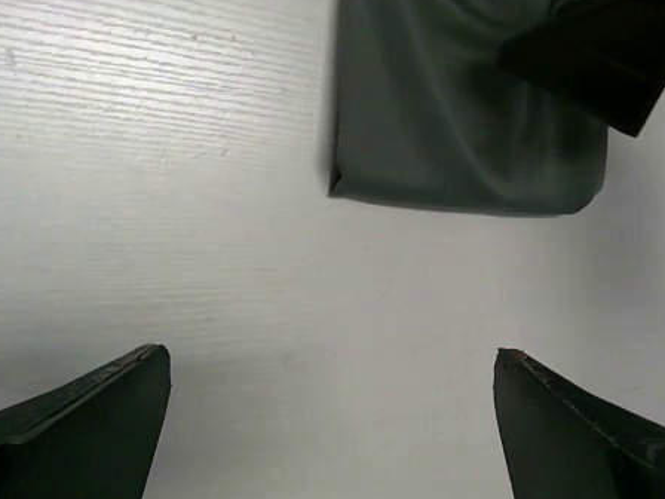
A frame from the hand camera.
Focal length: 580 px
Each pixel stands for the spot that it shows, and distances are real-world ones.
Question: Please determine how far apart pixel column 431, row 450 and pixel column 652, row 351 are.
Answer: approx 8.4 in

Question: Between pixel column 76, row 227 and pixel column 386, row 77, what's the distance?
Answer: About 7.0 in, straight-line.

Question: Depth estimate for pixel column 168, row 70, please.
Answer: Its depth is about 11.1 in.

